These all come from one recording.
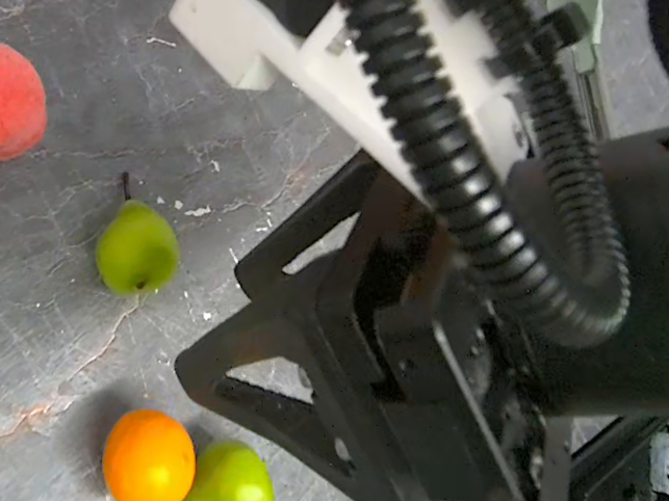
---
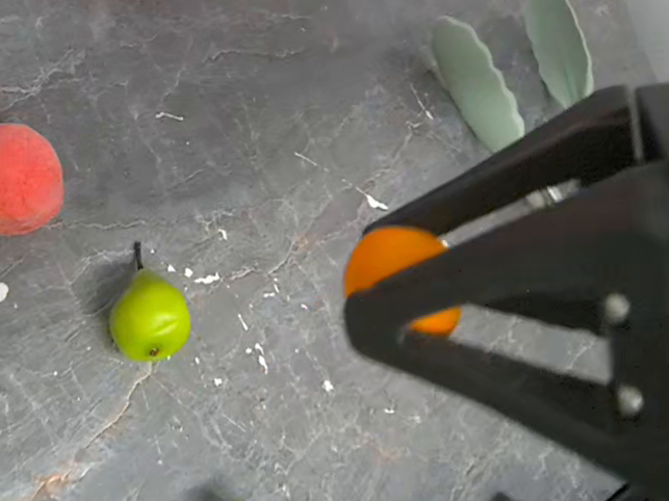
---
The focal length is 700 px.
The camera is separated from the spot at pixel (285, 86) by 0.379 m.
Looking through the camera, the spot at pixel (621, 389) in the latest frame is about 0.179 m away.
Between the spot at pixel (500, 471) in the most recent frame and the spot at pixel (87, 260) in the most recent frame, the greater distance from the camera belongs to the spot at pixel (500, 471) in the most recent frame.
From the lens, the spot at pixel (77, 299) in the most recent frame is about 0.271 m away.
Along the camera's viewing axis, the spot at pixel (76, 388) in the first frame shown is 0.252 m out.
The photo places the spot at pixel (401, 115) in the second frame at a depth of 0.442 m.
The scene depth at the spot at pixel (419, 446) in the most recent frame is 0.390 m.
